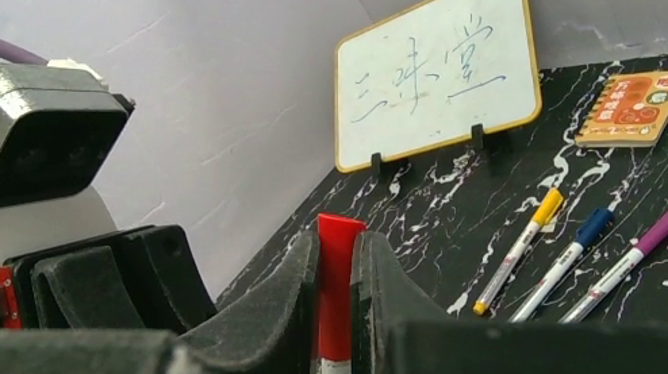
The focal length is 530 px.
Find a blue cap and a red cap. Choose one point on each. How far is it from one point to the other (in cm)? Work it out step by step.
Blue cap: at (591, 230), depth ≈ 43.5 cm
Red cap: at (338, 231), depth ≈ 14.4 cm
Offset across the image ≈ 19.1 cm
Depth offset = 43.5 - 14.4 = 29.1 cm
Total distance = sqrt(offset across the image^2 + depth offset^2) = sqrt(19.1^2 + 29.1^2) = 34.8 cm
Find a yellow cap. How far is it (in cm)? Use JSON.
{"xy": [552, 203], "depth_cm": 48.7}
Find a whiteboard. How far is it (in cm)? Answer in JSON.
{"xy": [444, 68], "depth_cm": 66.8}
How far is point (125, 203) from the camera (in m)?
0.692
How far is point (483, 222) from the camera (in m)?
0.536
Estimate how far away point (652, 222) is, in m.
0.420
